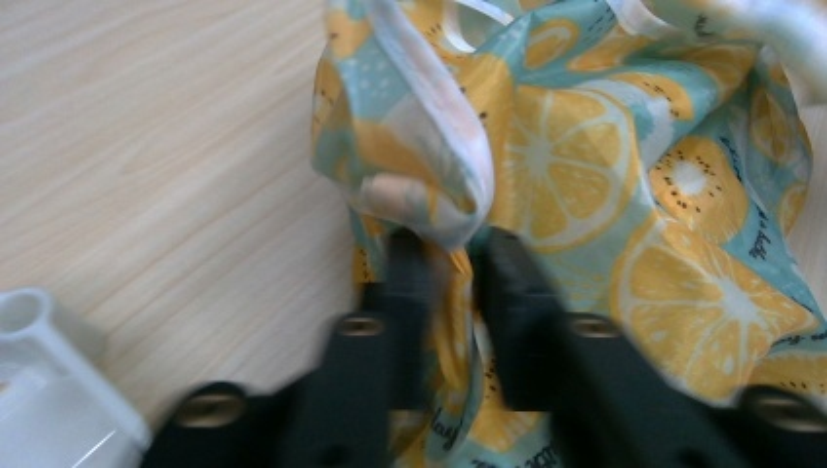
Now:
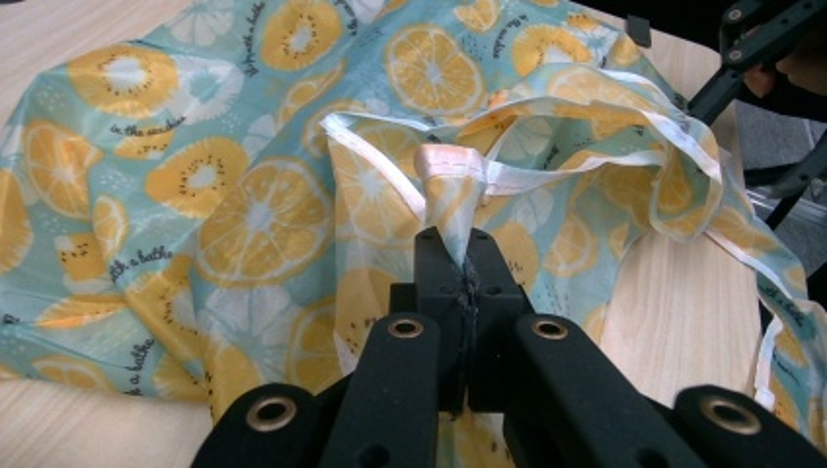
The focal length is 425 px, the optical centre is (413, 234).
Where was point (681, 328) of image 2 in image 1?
out of view
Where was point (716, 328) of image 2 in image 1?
out of view
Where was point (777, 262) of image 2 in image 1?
out of view
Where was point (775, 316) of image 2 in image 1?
out of view
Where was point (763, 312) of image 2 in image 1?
out of view
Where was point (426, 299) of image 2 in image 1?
on the gripper
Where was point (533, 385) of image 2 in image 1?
on the gripper
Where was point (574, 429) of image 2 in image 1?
on the gripper
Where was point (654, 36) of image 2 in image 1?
out of view
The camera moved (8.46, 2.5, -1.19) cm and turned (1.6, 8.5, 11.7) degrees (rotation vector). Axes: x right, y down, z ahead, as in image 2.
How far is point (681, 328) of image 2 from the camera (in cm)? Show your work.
In image 1: out of view, so can't triangulate
Depth ≈ 21.0 cm
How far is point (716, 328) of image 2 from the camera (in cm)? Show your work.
In image 1: out of view, so can't triangulate
Depth ≈ 21.3 cm
